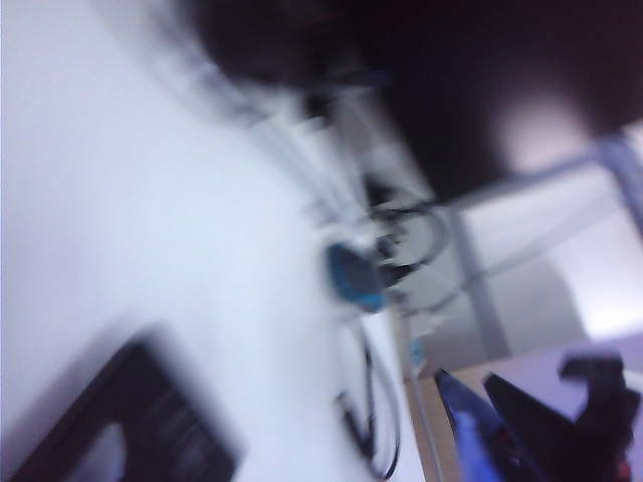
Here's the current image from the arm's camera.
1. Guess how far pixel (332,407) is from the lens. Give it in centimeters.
36.3 cm.
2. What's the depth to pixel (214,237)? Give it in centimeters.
30.4 cm.
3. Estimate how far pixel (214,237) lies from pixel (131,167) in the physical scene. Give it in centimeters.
7.2 cm.
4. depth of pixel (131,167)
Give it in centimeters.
25.4 cm.
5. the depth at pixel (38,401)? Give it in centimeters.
16.6 cm.
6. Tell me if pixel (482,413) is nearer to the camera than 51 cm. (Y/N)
Y.
